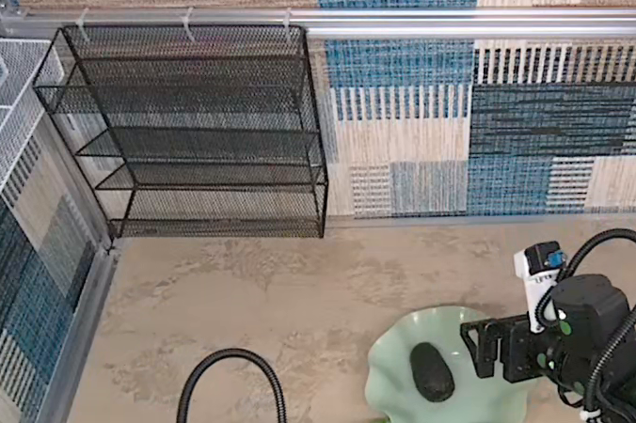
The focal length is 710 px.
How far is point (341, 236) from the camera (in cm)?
122.8
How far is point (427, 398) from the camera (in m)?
0.979
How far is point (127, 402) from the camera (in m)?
1.025
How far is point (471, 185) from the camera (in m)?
1.226
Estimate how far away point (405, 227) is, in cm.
126.1
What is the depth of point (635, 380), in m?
0.641
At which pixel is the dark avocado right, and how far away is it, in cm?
(434, 378), 98.6 cm
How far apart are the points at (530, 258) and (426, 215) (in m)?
0.530
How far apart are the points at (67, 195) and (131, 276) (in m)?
0.167
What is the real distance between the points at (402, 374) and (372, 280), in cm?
20.5
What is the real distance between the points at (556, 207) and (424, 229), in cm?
24.0
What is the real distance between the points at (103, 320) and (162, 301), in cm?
9.3
